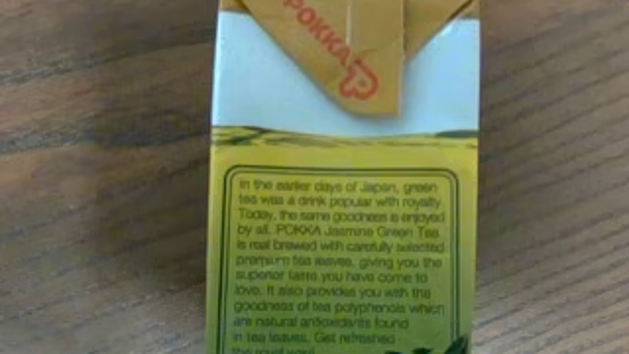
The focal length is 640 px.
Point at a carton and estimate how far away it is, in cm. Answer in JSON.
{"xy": [348, 56], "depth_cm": 8.9}
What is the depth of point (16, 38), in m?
0.14
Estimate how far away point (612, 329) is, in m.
0.15
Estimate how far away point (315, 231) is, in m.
0.09
